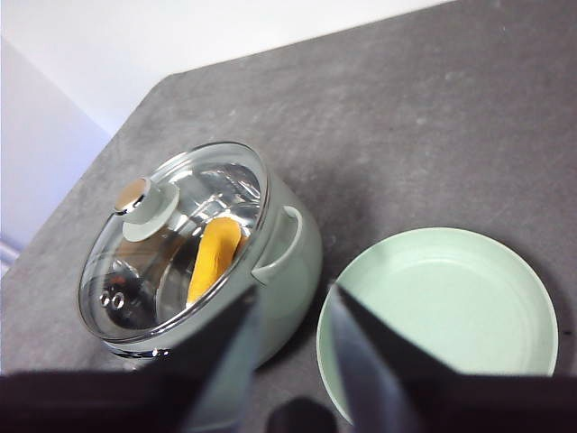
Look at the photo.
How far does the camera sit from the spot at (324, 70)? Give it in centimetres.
73.9 centimetres.
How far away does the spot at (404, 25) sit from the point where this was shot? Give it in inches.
27.2 inches.
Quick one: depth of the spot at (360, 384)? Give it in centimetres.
9.4 centimetres.
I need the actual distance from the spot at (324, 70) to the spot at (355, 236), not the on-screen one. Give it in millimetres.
391 millimetres.
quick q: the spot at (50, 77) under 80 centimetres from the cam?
No.
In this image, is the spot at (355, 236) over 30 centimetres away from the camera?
Yes.
